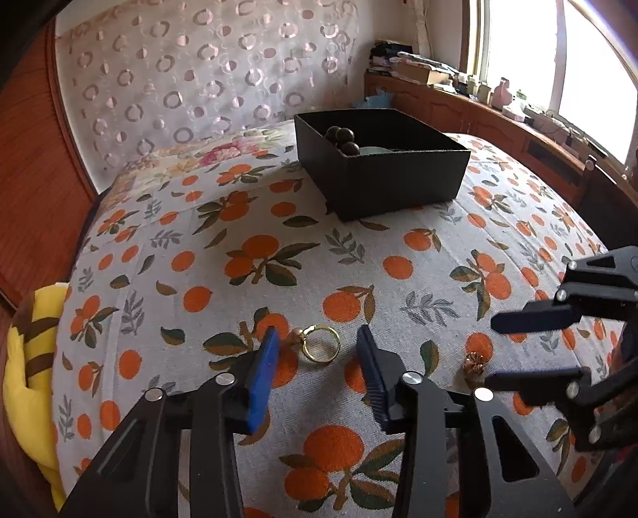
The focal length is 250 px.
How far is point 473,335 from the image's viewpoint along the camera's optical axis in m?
0.125

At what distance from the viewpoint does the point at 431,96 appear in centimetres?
119.4

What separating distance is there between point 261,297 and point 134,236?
16.2 centimetres

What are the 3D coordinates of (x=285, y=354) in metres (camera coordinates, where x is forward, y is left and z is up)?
(0.124, 0.018, -0.044)

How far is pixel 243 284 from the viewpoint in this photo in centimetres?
15.4

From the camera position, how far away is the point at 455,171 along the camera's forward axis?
180mm

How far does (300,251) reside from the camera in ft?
0.557

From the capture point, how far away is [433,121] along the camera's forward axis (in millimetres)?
1294

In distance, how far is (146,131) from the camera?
4.268 feet

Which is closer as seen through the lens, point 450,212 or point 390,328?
point 390,328

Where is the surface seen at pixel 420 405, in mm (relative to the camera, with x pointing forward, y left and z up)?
(63, -31, -41)

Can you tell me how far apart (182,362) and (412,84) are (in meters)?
1.953

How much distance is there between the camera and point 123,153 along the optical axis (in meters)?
1.304

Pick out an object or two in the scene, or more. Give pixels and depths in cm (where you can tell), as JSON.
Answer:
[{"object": "small gold-brown ornament", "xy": [473, 363], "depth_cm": 11.2}, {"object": "small bead", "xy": [319, 344], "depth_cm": 12.8}, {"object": "yellow striped cushion", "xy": [28, 359]}, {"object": "circle-patterned curtain", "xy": [199, 72]}, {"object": "black open box", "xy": [379, 163], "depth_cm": 15.3}]

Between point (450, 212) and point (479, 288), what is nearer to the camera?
point (479, 288)

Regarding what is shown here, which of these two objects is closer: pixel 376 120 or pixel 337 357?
pixel 337 357

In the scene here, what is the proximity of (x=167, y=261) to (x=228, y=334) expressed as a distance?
0.089m
